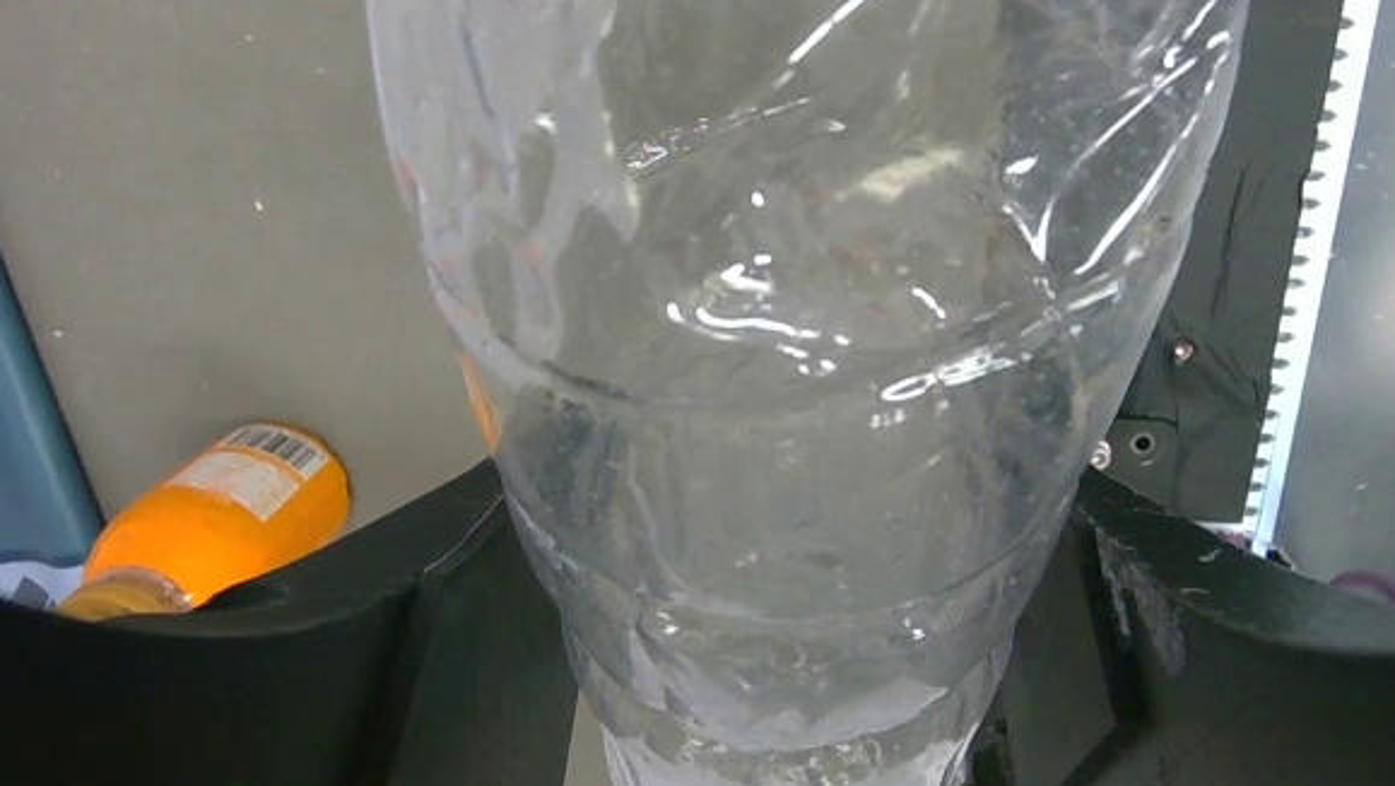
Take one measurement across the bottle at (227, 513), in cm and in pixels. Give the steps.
Physical size ≈ 10.0 cm
Edge pixels: (75, 590), (336, 460)
Size in the image = √((336 - 75)² + (590 - 460)²) = 292 px
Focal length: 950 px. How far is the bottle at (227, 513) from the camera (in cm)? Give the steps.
Depth = focal length · physical size / size in the image = 950 · 10.0 / 292 = 32.5 cm
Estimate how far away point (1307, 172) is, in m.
0.348
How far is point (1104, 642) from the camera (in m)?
0.088
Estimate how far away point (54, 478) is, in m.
0.391
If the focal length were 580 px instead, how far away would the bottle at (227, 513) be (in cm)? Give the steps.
Depth = focal length · physical size / size in the image = 580 · 10.0 / 292 = 19.9 cm
